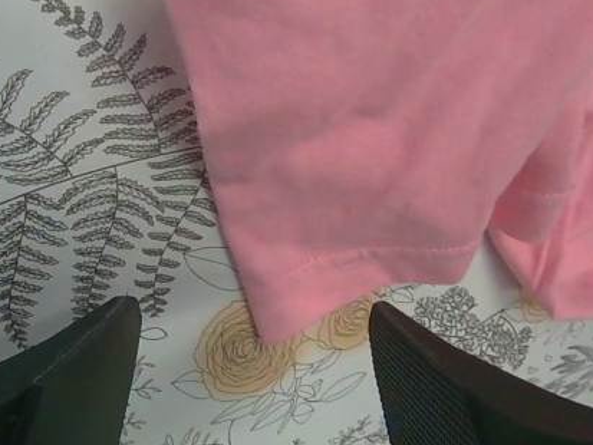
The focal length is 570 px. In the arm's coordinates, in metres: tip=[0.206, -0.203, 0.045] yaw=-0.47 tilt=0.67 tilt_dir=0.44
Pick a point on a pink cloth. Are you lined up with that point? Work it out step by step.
Pink cloth: pixel (427, 71)
Where the gripper would land, going straight down: (206, 270)
Offset right in the picture ≈ 0.043 m
Offset up in the picture ≈ 0.060 m
Picture right, in the arm's axes = (cos(yaw), sin(yaw)) = (cos(-0.47), sin(-0.47)) = (0.892, -0.453)
Picture up, in the arm's axes = (-sin(yaw), cos(yaw)) = (0.453, 0.892)
Move = offset right × picture right + offset up × picture up = 0.043 × (0.892, -0.453) + 0.060 × (0.453, 0.892) = (0.066, 0.034) m
Goal = tip + move = (0.206, -0.203) + (0.066, 0.034) = (0.272, -0.169) m
Length of the move = √(0.066² + 0.034²) = 0.074 m
Lined up (within 0.02 m)? 0.074 ≥ 0.02, so no
